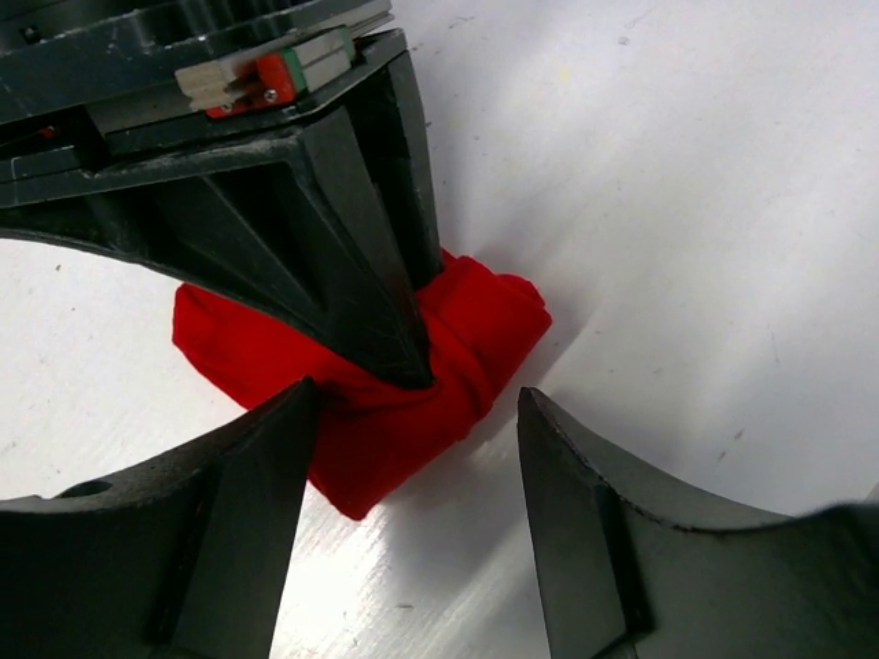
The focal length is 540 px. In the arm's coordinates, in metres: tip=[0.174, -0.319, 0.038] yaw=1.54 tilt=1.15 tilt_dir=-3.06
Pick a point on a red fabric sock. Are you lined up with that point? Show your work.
Red fabric sock: pixel (382, 431)
Going straight down, the gripper lands at: (416, 396)
Offset right in the picture ~ -0.011 m
Offset up in the picture ~ -0.009 m
Picture right, in the arm's axes = (cos(yaw), sin(yaw)) = (cos(1.54), sin(1.54)) = (0.031, 1.000)
Picture up, in the arm's axes = (-sin(yaw), cos(yaw)) = (-1.000, 0.031)
Move = offset right * picture right + offset up * picture up = -0.011 * (0.031, 1.000) + (-0.009) * (-1.000, 0.031) = (0.009, -0.011) m
New position = tip + move = (0.174, -0.319) + (0.009, -0.011) = (0.183, -0.330) m
Length of the move = sqrt(0.009**2 + (-0.011)**2) = 0.014 m
Lined up (within 0.02 m)? 0.014 < 0.02, so yes
